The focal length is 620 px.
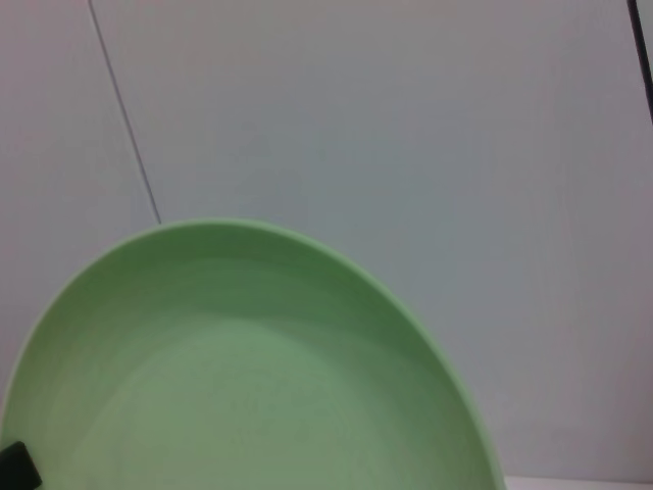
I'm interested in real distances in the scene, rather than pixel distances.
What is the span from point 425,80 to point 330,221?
0.401ft

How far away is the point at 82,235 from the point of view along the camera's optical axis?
0.534 metres

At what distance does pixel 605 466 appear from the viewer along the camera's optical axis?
1.479ft

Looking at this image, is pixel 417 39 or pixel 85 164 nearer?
pixel 417 39

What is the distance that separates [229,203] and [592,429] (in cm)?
31.3

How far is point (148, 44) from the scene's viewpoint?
45.2cm

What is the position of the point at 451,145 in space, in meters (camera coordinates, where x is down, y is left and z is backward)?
(-0.066, -0.077, -0.404)

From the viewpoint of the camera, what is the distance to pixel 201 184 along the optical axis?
1.583ft

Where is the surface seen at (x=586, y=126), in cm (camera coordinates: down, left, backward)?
(-7.2, -15.1, -37.2)

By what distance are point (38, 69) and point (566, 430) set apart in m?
0.480

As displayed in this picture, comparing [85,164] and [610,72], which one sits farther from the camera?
[85,164]

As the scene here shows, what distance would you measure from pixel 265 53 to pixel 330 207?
116 millimetres

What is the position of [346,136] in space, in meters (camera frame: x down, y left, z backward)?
(-0.076, -0.009, -0.427)

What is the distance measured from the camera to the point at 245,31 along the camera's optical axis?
1.388 ft

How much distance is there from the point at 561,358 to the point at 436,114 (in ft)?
0.623

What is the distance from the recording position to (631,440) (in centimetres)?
43.6

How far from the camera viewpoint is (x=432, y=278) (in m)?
0.443

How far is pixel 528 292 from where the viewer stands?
423 millimetres

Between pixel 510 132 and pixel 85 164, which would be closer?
pixel 510 132

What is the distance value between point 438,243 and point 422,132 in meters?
0.079

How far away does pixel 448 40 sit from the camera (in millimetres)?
380
